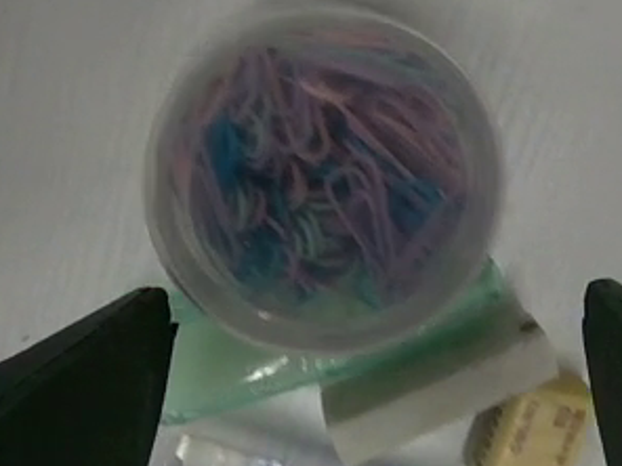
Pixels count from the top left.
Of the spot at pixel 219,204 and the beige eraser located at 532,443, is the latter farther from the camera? yes
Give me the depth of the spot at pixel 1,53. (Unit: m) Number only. 0.176
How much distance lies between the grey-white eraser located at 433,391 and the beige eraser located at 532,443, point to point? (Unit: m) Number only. 0.033
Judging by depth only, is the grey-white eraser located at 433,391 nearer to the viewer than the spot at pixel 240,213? no
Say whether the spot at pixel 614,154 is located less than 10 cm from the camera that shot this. no
